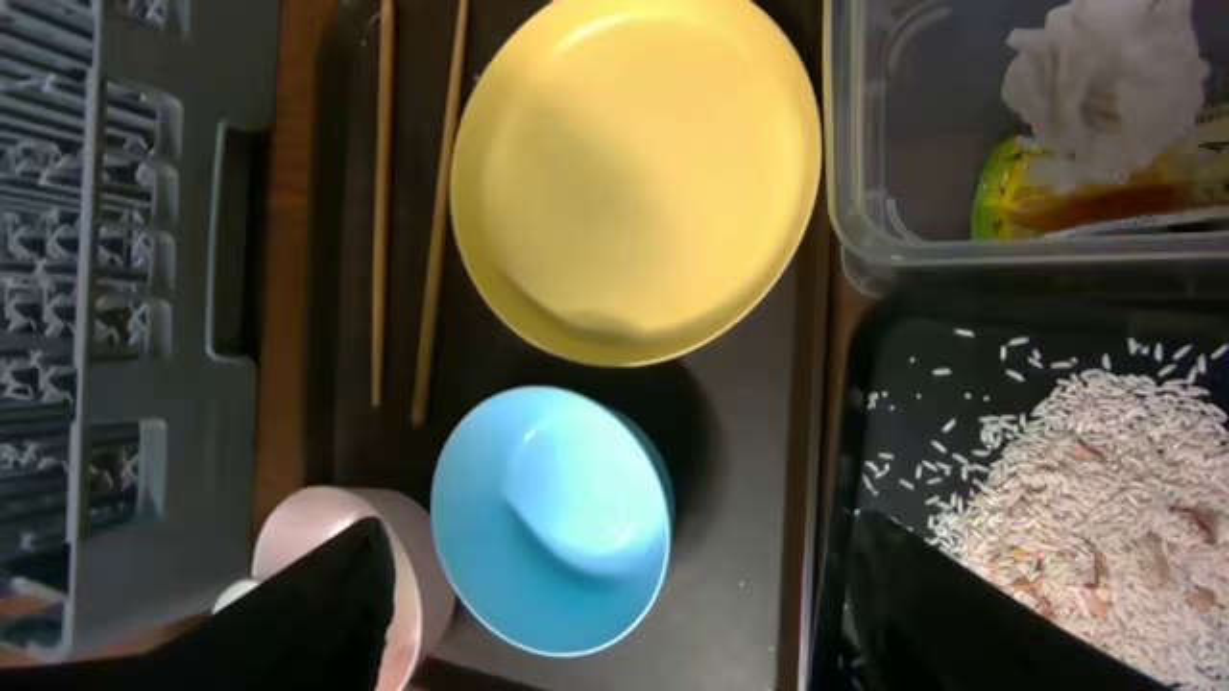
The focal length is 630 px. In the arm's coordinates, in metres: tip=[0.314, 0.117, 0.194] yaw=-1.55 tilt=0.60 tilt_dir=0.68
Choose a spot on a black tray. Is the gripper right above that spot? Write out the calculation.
Black tray: pixel (719, 634)
Going straight down, the gripper lands at: (784, 434)
Error right in the picture: about -0.031 m
Error up in the picture: about -0.096 m
Picture right, in the arm's axes = (cos(yaw), sin(yaw)) = (cos(-1.55), sin(-1.55)) = (0.021, -1.000)
Picture up, in the arm's axes = (-sin(yaw), cos(yaw)) = (1.000, 0.021)
Move = error right * picture right + error up * picture up = -0.031 * (0.021, -1.000) + (-0.096) * (1.000, 0.021) = (-0.097, 0.029) m
Goal = tip + move = (0.314, 0.117) + (-0.097, 0.029) = (0.217, 0.146) m
Distance to move = sqrt((-0.097)^2 + 0.029^2) = 0.101 m
Lined up (within 0.02 m)? 0.101 >= 0.02, so no
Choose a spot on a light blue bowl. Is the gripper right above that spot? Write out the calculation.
Light blue bowl: pixel (552, 498)
Going straight down, the gripper lands at: (784, 434)
Error right in the picture: about -0.119 m
Error up in the picture: about -0.039 m
Picture right, in the arm's axes = (cos(yaw), sin(yaw)) = (cos(-1.55), sin(-1.55)) = (0.021, -1.000)
Picture up, in the arm's axes = (-sin(yaw), cos(yaw)) = (1.000, 0.021)
Move = error right * picture right + error up * picture up = -0.119 * (0.021, -1.000) + (-0.039) * (1.000, 0.021) = (-0.041, 0.118) m
Goal = tip + move = (0.314, 0.117) + (-0.041, 0.118) = (0.273, 0.235) m
Distance to move = sqrt((-0.041)^2 + 0.118^2) = 0.125 m
Lined up (within 0.02 m)? 0.125 >= 0.02, so no
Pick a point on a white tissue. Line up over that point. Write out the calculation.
White tissue: pixel (1107, 73)
Going straight down, the gripper lands at: (784, 434)
Error right in the picture: about 0.109 m
Error up in the picture: about 0.127 m
Picture right, in the arm's axes = (cos(yaw), sin(yaw)) = (cos(-1.55), sin(-1.55)) = (0.021, -1.000)
Picture up, in the arm's axes = (-sin(yaw), cos(yaw)) = (1.000, 0.021)
Move = error right * picture right + error up * picture up = 0.109 * (0.021, -1.000) + 0.127 * (1.000, 0.021) = (0.129, -0.106) m
Goal = tip + move = (0.314, 0.117) + (0.129, -0.106) = (0.443, 0.011) m
Distance to move = sqrt(0.129^2 + (-0.106)^2) = 0.167 m
Lined up already (within 0.02 m)? 0.167 >= 0.02, so no
